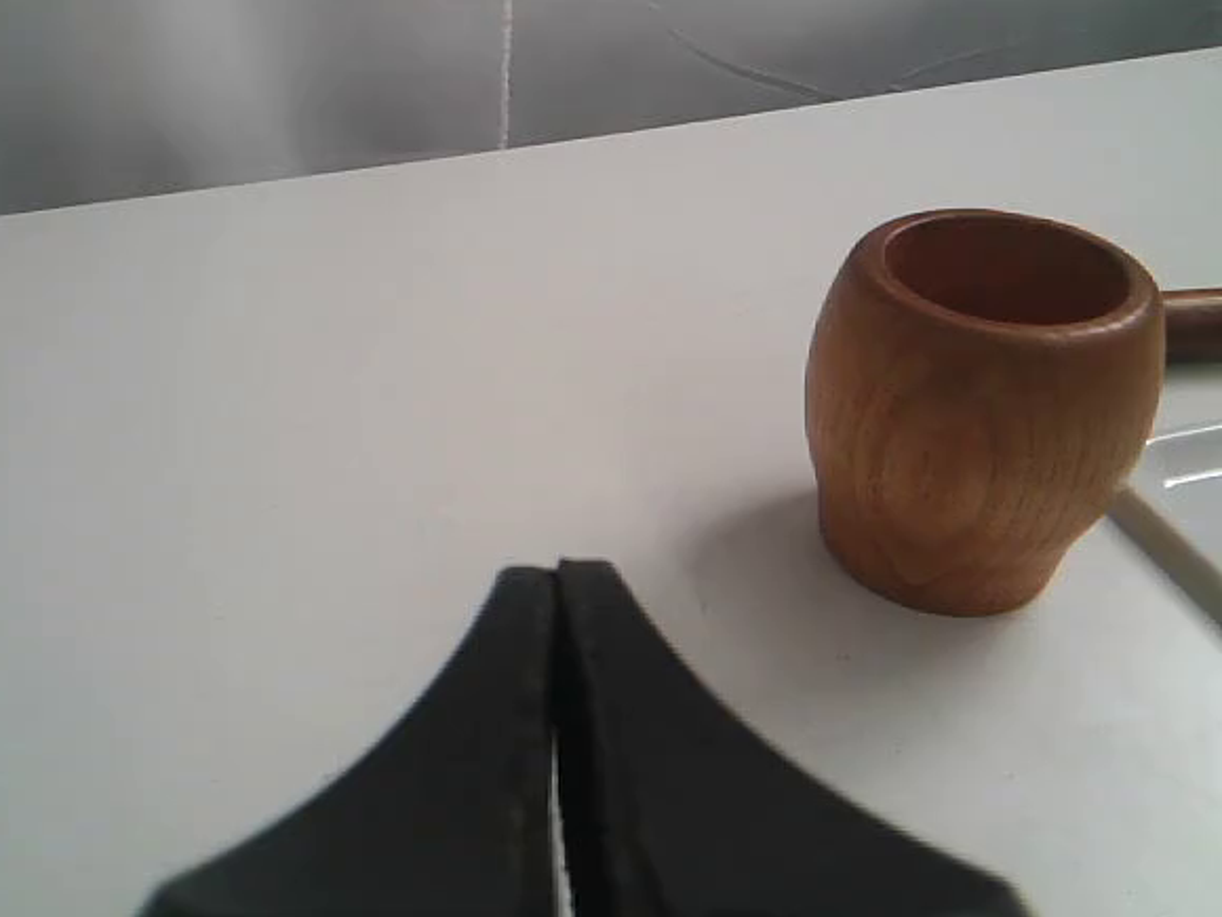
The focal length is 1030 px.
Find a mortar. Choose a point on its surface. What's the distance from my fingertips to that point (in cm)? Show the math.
Where the fingertips would meet: at (558, 680), depth ≈ 12.0 cm
Mortar: at (980, 410), depth ≈ 27.4 cm
Forward = object depth - fingertip depth = 27.4 - 12.0 = 15.4 cm
Right of the fingertips ≈ 11.3 cm
Down from the fingertips ≈ -3.0 cm
Distance = √(forward² + right² + down²) = √(15.4² + 11.3² + (-3.0)²) = 19.3 cm
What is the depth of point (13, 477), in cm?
44.5
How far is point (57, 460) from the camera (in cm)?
44.8
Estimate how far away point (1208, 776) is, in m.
0.29
